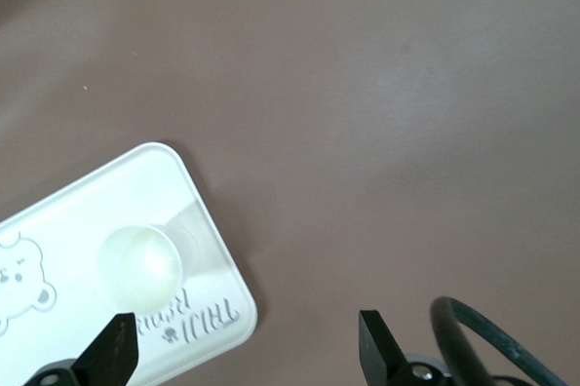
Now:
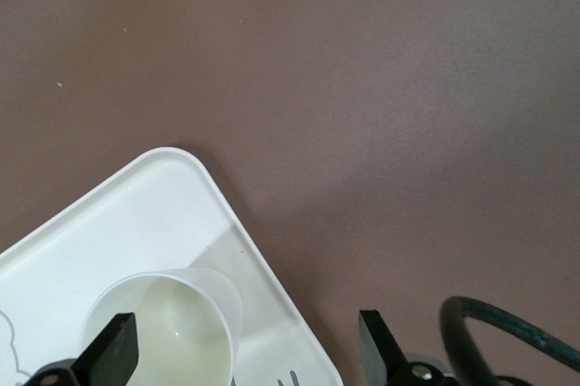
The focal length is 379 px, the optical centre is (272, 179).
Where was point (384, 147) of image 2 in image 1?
[303, 158]
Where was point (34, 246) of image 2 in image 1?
[60, 199]
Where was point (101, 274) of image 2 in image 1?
[105, 223]
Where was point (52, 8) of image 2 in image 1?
[83, 32]
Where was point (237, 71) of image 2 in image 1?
[210, 94]
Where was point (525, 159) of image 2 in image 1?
[395, 176]
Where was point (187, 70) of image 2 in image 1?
[176, 89]
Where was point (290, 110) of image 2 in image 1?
[243, 126]
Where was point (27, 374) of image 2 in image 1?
[50, 285]
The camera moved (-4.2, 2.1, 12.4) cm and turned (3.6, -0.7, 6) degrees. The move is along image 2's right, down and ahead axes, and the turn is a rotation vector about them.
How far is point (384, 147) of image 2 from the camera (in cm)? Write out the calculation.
Same point in image 1: (303, 158)
Lens distortion: small
With the camera's turn undone = (303, 158) rotated by (-3.6, 0.7, -6) degrees = (306, 178)
Disparity in x = 306 − 384 = -78 px
Pixels from centre = 306 − 272 = 34 px
Depth = (focal length × move right − pixels from centre × move ahead) / disparity = (379 × (-4.2) − 34 × 12.4) / (-78) = (-1591.8 − 421.6) / (-78) = -2013.4 / (-78) = 25.8 cm
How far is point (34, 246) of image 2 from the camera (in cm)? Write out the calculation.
Same point in image 1: (60, 199)
Lens distortion: small
With the camera's turn undone = (60, 199) rotated by (-3.6, 0.7, -6) degrees = (69, 245)
Disparity in x = 69 − 34 = 35 px
Pixels from centre = 69 − 272 = -203 px
Depth = (focal length × move right − pixels from centre × move ahead) / disparity = (379 × (-4.2) − (-203) × 12.4) / 35 = (-1591.8 − (-2517.2)) / 35 = 925.4 / 35 = 26.4 cm
